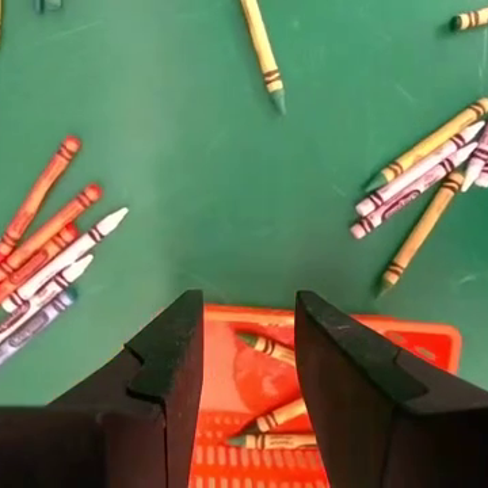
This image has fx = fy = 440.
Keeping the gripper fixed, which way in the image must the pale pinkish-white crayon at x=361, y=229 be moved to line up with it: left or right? left
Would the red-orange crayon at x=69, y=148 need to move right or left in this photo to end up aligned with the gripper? right
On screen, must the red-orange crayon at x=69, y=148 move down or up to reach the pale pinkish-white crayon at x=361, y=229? down
